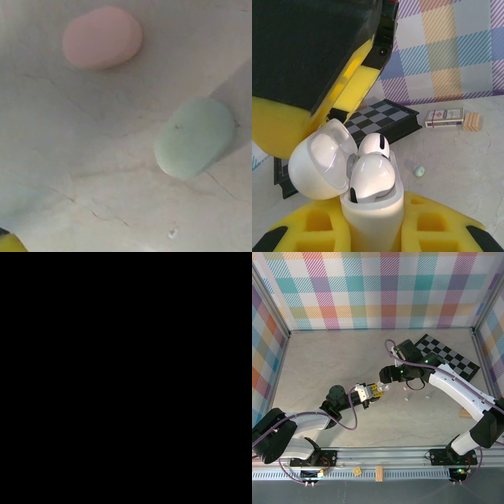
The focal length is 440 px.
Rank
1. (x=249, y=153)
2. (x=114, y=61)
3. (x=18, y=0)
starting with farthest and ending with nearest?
1. (x=18, y=0)
2. (x=114, y=61)
3. (x=249, y=153)

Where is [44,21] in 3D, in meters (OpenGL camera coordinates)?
(-0.067, 0.088, -0.381)

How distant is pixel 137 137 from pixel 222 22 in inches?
4.16

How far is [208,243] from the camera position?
12.10 inches

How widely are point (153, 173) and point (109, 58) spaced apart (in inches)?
3.53

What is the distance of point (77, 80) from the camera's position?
364 millimetres

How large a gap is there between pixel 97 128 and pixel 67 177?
0.158ft

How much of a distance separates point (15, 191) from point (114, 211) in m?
0.097

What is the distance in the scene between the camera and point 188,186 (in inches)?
12.42

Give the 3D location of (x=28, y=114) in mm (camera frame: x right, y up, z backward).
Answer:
(-80, 10, -386)

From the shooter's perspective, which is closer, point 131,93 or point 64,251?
point 131,93

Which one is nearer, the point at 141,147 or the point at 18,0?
the point at 141,147

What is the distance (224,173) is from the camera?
11.92 inches

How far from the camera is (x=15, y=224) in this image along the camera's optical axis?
15.39 inches

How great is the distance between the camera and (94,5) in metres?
0.357

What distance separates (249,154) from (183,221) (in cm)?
6.9

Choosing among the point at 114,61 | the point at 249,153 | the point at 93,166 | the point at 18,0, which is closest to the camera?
the point at 249,153

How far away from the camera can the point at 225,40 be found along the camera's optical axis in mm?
304

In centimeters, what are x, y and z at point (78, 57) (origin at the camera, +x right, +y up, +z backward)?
(-3.4, 5.1, -33.5)

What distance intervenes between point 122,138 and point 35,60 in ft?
0.350

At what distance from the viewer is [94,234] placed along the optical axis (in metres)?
0.353

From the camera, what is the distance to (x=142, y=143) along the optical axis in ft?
1.096
